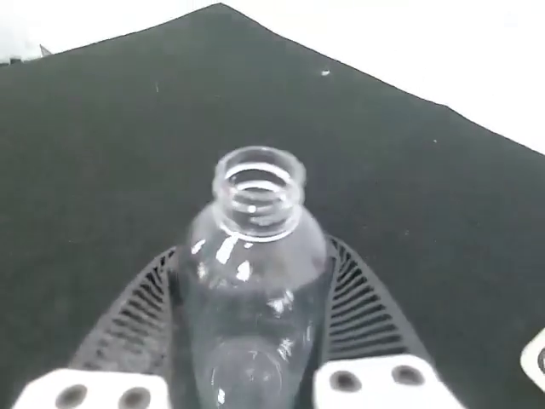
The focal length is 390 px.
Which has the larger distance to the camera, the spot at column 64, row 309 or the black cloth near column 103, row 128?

The black cloth near column 103, row 128

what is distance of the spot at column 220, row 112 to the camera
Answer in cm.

27.1 centimetres

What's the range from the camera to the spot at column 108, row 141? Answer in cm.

25.0 centimetres

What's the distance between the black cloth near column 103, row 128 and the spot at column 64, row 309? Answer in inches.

5.1 inches

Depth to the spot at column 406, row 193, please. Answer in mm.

225 millimetres

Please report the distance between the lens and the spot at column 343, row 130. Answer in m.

0.263 metres

